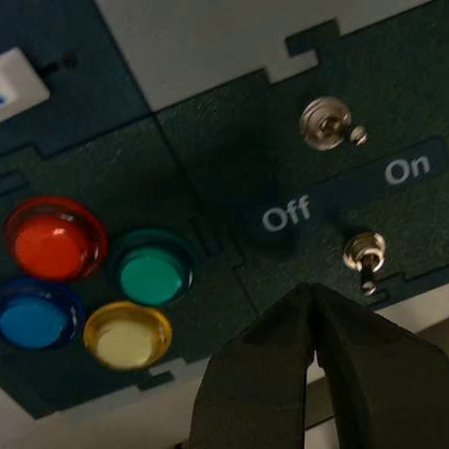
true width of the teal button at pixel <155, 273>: 23 millimeters.
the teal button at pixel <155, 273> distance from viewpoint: 143 millimeters.
